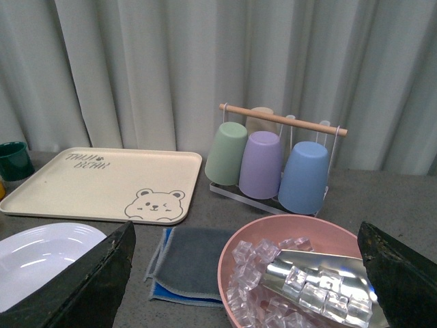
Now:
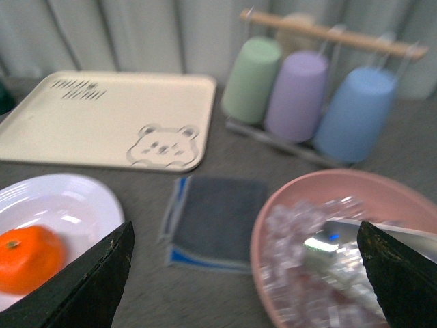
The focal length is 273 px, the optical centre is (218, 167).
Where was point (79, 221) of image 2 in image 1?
hidden
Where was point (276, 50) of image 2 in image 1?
[244, 130]
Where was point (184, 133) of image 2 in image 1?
[173, 195]
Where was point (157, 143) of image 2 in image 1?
[150, 202]
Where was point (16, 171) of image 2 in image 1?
[28, 222]
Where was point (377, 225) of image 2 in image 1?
[319, 253]
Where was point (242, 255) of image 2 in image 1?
[215, 289]
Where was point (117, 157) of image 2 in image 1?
[116, 212]
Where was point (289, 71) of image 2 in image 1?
[252, 143]
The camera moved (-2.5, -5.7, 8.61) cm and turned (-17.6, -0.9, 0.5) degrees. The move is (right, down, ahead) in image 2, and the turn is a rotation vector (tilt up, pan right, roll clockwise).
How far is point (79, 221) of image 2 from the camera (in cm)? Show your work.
In image 1: hidden, so can't triangulate
Estimated depth ~ 37.1 cm
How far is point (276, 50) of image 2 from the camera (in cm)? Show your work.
In image 1: (244, 130)
Lens distortion: small
With the camera's turn undone = (244, 130) rotated by (17.6, 0.9, -0.5) degrees = (250, 37)
Disparity in x = 250 - 276 = -26 px
Pixels from centre = 250 - 218 = 32 px
Depth = (focal length * move right - pixels from centre * move ahead) / disparity = (273 * (-2.5) - 32 * 8.61) / (-26) = (-682.5 - 275.52) / (-26) = -958.02 / (-26) = 36.8 cm
